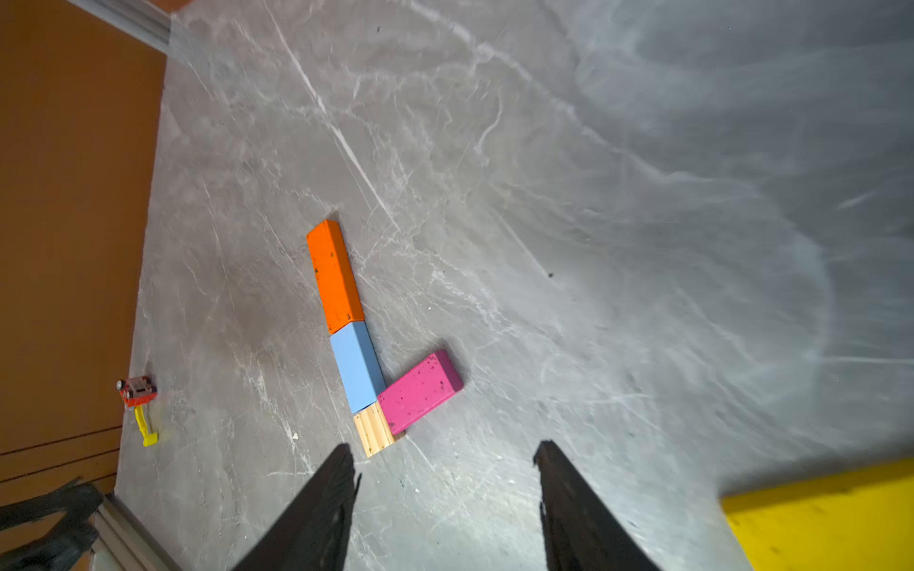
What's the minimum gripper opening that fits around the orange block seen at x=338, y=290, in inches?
1.3 inches
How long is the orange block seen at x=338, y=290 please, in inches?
3.4 inches
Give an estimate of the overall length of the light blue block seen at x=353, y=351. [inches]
2.4 inches
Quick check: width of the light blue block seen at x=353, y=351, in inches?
1.2 inches
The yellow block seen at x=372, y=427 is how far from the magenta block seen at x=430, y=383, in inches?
2.4 inches
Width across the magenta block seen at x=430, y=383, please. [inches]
1.1 inches
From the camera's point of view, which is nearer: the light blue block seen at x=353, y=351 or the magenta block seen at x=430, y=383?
the magenta block
